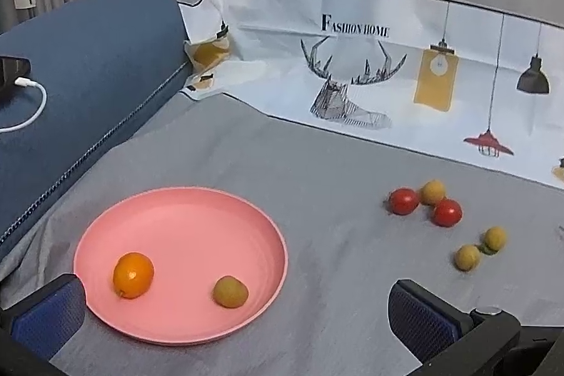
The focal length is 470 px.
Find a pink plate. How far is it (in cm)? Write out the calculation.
Pixel: (198, 236)
Endpoints: (73, 266), (286, 266)
Size in pixels = 286 - 73 = 213 px
True size ≈ 19.8 cm
Distance from the camera = focal length * true size / size in pixels = 470 * 19.8 / 213 = 43.7 cm
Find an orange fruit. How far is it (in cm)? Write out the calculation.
Pixel: (132, 272)
Endpoints: (122, 296), (143, 254)
Size in pixels = sqrt((143 - 122)^2 + (296 - 254)^2) = 47 px
True size ≈ 4.2 cm
Distance from the camera = focal length * true size / size in pixels = 470 * 4.2 / 47 = 42.0 cm
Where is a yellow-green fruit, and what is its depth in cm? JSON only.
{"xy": [229, 292], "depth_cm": 39.5}
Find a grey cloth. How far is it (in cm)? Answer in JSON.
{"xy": [323, 346], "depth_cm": 37.2}
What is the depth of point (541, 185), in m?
0.544
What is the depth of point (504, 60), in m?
0.663
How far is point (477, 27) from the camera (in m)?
0.661
